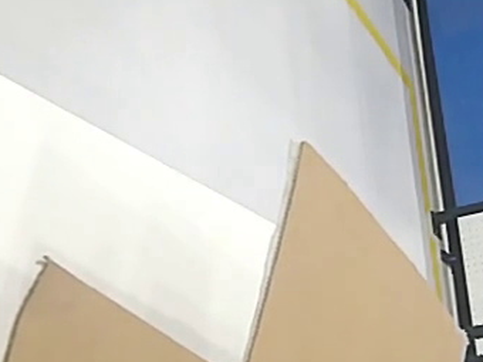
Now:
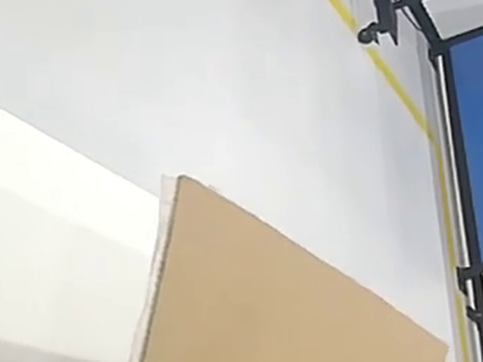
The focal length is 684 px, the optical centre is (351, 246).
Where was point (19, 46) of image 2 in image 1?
out of view
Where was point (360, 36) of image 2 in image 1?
out of view
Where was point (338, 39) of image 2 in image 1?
out of view
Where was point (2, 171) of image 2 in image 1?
out of view
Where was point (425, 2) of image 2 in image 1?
out of view
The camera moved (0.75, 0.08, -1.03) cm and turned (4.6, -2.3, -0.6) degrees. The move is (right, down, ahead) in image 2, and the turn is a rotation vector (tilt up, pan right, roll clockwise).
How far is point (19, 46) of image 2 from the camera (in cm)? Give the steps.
Same point in image 1: out of view, so can't triangulate
Depth by eye ≈ 125.7 cm
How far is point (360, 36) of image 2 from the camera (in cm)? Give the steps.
Same point in image 1: out of view, so can't triangulate
Depth by eye ≈ 290.8 cm
